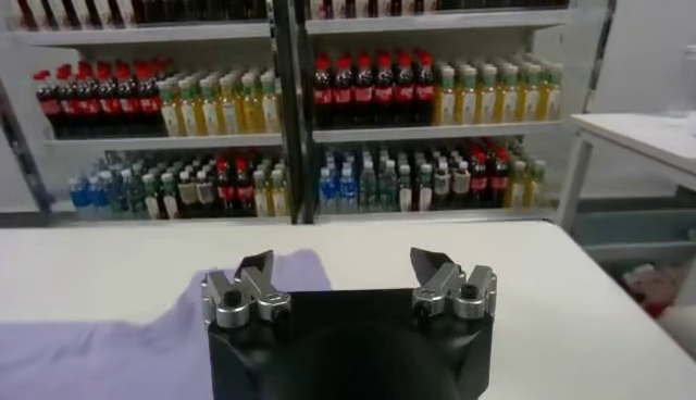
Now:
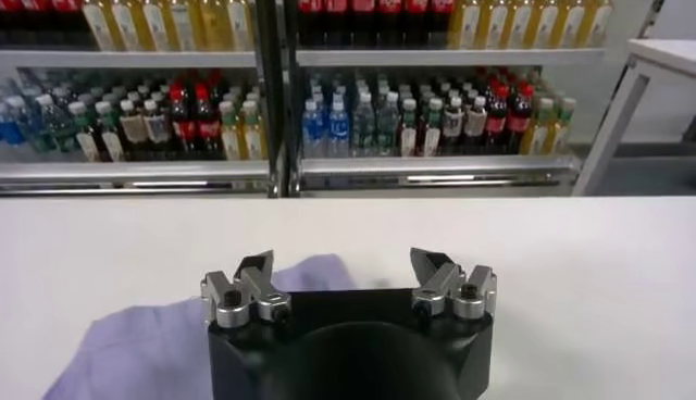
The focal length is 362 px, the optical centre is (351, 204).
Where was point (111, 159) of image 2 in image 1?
[168, 217]
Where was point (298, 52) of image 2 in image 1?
[314, 132]
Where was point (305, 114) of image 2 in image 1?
[320, 179]
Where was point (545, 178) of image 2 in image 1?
hidden
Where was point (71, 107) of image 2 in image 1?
[143, 177]
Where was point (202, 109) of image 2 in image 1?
[240, 176]
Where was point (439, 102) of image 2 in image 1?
[429, 167]
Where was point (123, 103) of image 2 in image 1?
[181, 174]
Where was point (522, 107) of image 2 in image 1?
[500, 168]
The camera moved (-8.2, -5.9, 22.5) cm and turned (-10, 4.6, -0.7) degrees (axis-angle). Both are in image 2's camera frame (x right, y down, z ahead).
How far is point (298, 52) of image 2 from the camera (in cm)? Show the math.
In image 1: (314, 132)
Lens distortion: small
Corrected for the turn = (314, 132) rotated by (10, -4.6, 0.7) degrees = (283, 61)
Parallax in x = 283 − 298 = -15 px
Pixels from centre = 283 − 351 = -68 px
Depth = (focal length × move right − pixels from centre × move ahead) ÷ parallax = (362 × (-8.2) − (-68) × 22.5) ÷ (-15) = (-2968.4 − (-1530)) ÷ (-15) = -1438.4 ÷ (-15) = 95.9 cm
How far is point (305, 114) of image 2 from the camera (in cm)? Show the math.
In image 1: (320, 179)
Lens distortion: small
Corrected for the turn = (320, 179) rotated by (10, -4.6, 0.7) degrees = (290, 113)
Parallax in x = 290 − 305 = -15 px
Pixels from centre = 290 − 351 = -61 px
Depth = (focal length × move right − pixels from centre × move ahead) ÷ parallax = (362 × (-8.2) − (-61) × 22.5) ÷ (-15) = (-2968.4 − (-1372.5)) ÷ (-15) = -1595.9 ÷ (-15) = 106.4 cm
